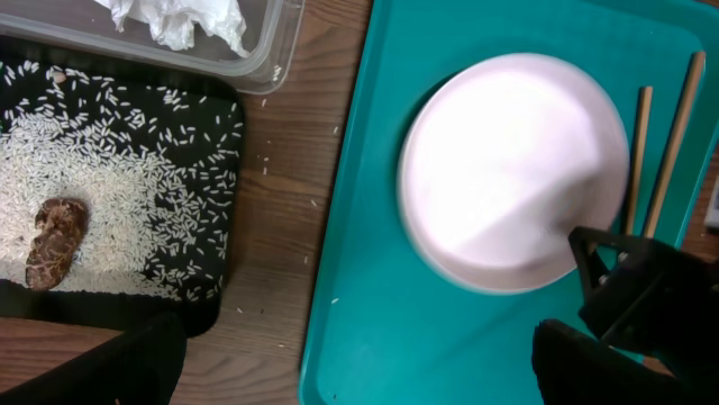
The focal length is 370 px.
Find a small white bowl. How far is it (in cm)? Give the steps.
Location: (515, 159)
Edges: (432, 266), (591, 77)
Span in pixels = √((591 - 432)² + (266 - 77)²) = 247 px
Real span ≈ 20.0 cm
Depth = focal length · real span / span in pixels = 370 · 20.0 / 247 = 30.0 cm
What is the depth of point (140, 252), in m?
0.29
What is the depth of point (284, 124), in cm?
28.6
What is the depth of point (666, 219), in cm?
31.6
